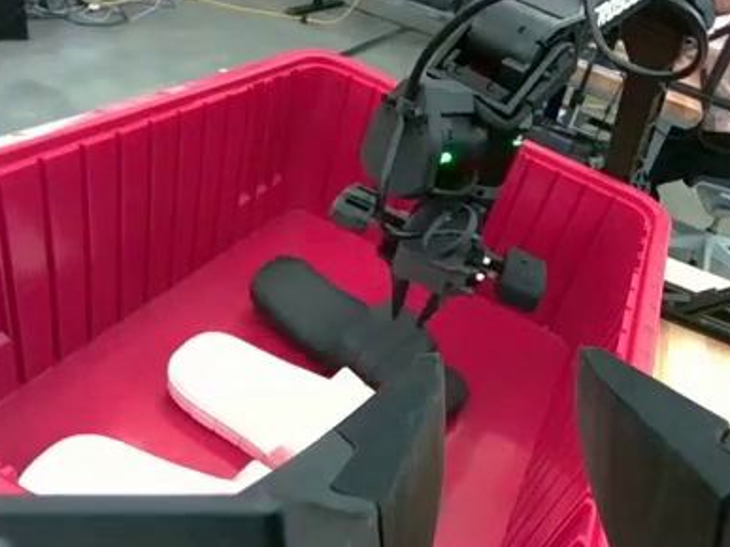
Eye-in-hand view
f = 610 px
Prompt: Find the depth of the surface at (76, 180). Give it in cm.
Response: 47

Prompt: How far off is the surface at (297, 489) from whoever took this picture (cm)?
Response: 6

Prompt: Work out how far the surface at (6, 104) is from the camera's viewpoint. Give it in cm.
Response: 276

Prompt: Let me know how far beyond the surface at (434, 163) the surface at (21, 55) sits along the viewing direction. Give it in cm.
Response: 277

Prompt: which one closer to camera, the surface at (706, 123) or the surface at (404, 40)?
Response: surface at (706, 123)

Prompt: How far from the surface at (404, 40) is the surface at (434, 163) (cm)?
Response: 465

